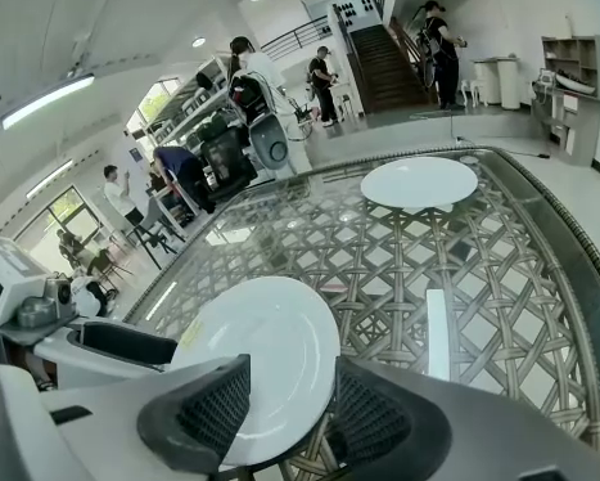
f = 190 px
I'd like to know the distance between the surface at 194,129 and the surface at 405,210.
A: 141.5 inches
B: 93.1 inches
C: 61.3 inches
A: 141.5 inches
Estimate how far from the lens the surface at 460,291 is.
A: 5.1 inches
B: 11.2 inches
A: 5.1 inches
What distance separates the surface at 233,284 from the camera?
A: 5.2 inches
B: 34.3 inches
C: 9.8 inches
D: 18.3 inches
C: 9.8 inches
